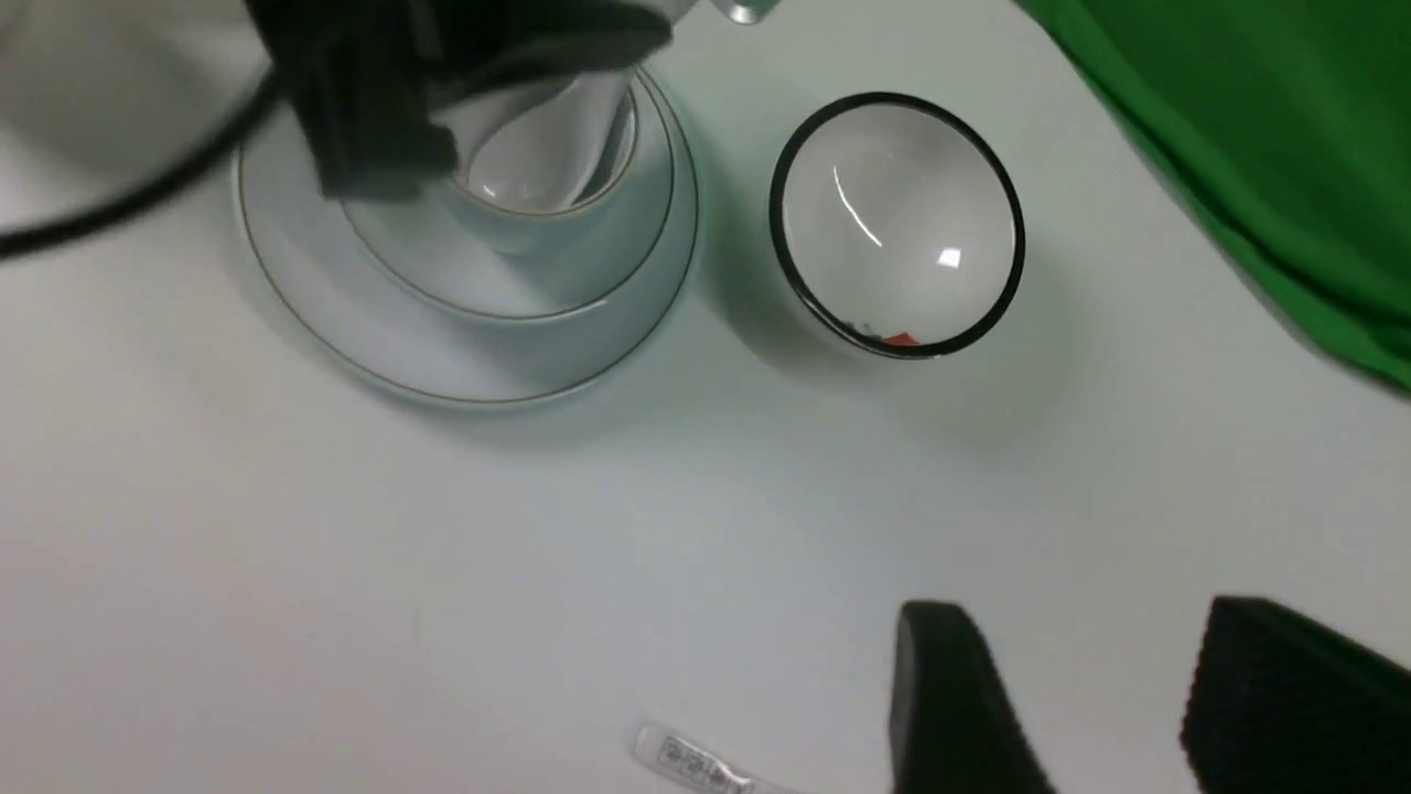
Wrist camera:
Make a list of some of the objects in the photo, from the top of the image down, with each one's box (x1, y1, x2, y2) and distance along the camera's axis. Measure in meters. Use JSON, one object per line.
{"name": "green cloth", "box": [1019, 0, 1411, 389], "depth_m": 0.473}
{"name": "white plate", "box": [345, 77, 676, 322], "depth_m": 0.394}
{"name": "white plate", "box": [235, 82, 700, 407], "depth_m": 0.381}
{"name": "white cup", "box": [435, 92, 640, 257], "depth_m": 0.352}
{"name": "white bowl with black rim", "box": [769, 93, 1025, 361], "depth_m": 0.441}

